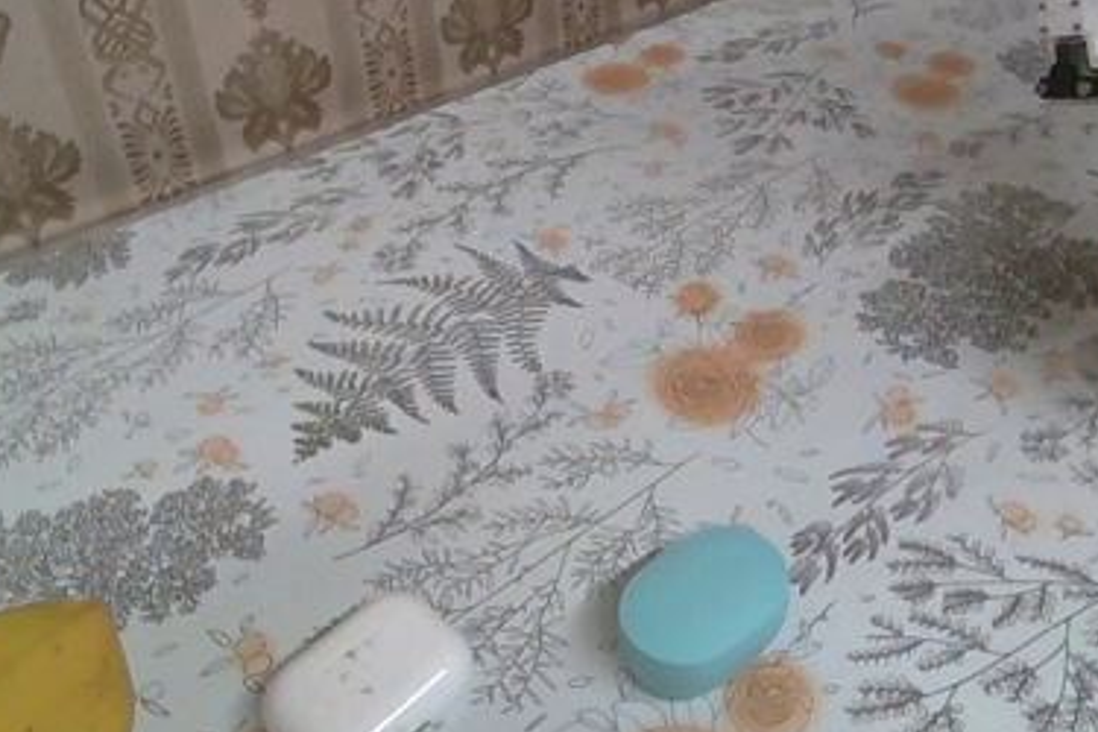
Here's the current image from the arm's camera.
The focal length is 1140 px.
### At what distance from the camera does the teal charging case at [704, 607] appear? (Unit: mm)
354 millimetres

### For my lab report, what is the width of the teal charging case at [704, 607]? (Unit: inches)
2.4 inches

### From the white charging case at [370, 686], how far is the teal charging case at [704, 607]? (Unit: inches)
4.1 inches

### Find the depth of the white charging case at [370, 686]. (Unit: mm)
336 millimetres

